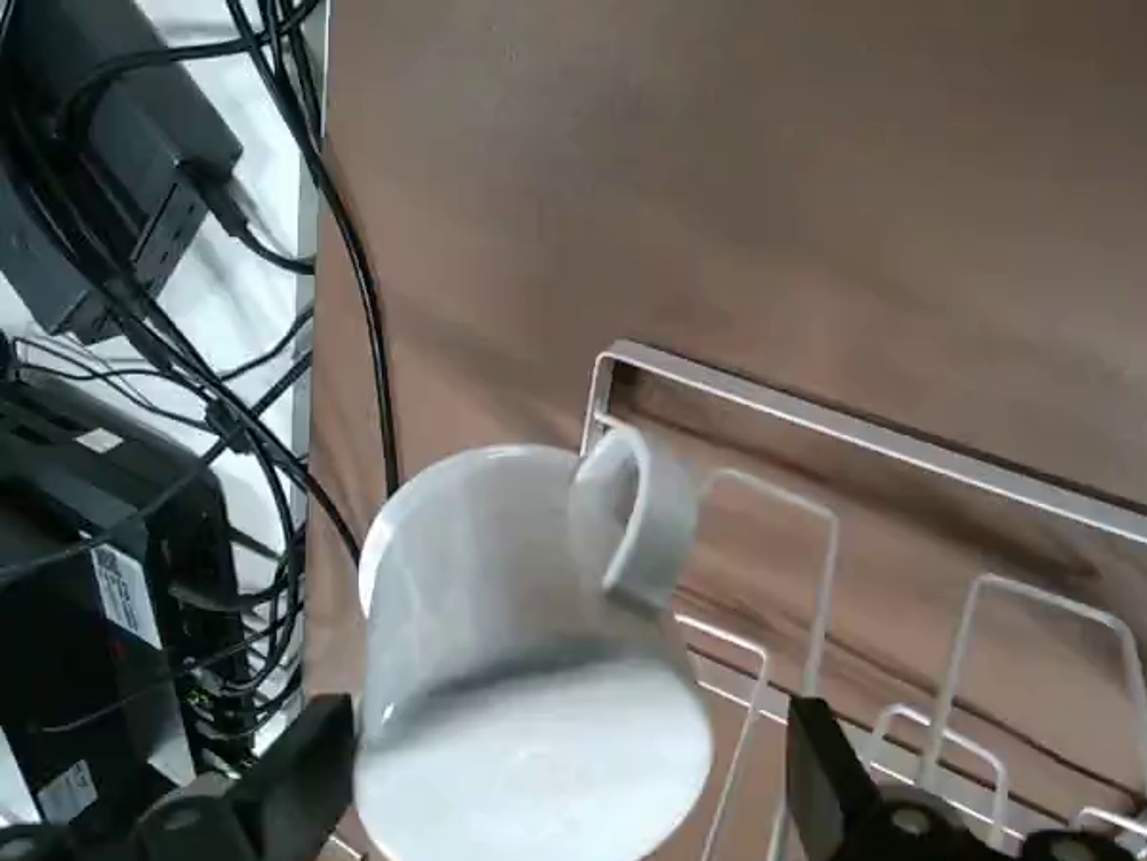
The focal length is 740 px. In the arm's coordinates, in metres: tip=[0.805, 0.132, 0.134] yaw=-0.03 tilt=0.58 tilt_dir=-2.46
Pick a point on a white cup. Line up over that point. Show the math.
White cup: pixel (537, 753)
Spot straight below the gripper: (574, 708)
Gap right in the image ≈ 0.007 m (as if seen from straight overhead; perspective puts the point's pixel left of the landing spot)
Gap up in the image ≈ 0.013 m (as if seen from straight overhead; perspective puts the point's pixel below the landing spot)
Image right, in the arm's axes = (cos(yaw), sin(yaw)) = (cos(-0.03), sin(-0.03)) = (1.000, -0.030)
Image up, in the arm's axes = (-sin(yaw), cos(yaw)) = (0.030, 1.000)
Move = gap right * image right + gap up * image up = 0.007 * (1.000, -0.030) + 0.013 * (0.030, 1.000) = (0.007, 0.013) m
Target = tip + move = (0.805, 0.132) + (0.007, 0.013) = (0.812, 0.145) m
Distance to move = sqrt(0.007^2 + 0.013^2) = 0.015 m
Lined up before the move (within 0.02 m)? 0.015 < 0.02, so yes
